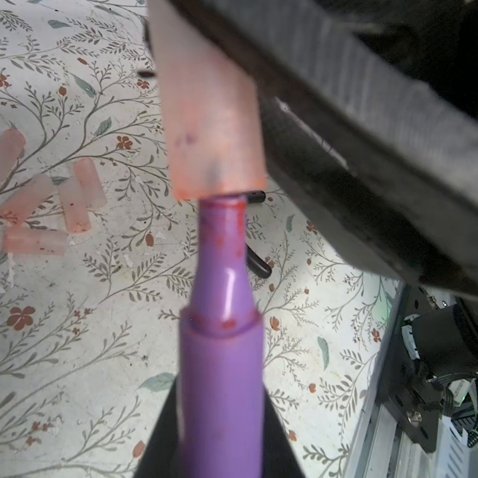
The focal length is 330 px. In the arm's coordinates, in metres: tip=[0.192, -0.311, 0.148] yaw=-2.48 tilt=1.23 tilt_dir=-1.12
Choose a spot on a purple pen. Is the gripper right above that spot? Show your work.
Purple pen: pixel (232, 408)
Where the gripper would land: (90, 439)
Offset right in the picture ≈ -0.025 m, after correcting for the viewing angle (in raw pixels, the point is right of the landing spot)
Offset up in the picture ≈ -0.014 m, after correcting for the viewing angle (in raw pixels, the point is above the landing spot)
Picture right, in the arm's axes = (cos(yaw), sin(yaw)) = (cos(-2.48), sin(-2.48)) = (-0.789, -0.614)
Picture up, in the arm's axes = (-sin(yaw), cos(yaw)) = (0.614, -0.789)
Move = offset right × picture right + offset up × picture up = -0.025 × (-0.789, -0.614) + (-0.014) × (0.614, -0.789) = (0.011, 0.026) m
Target = tip + move = (0.192, -0.311) + (0.011, 0.026) = (0.203, -0.285) m
Distance to move = √(0.011² + 0.026²) = 0.028 m
Lined up (within 0.02 m)? 0.028 ≥ 0.02, so no
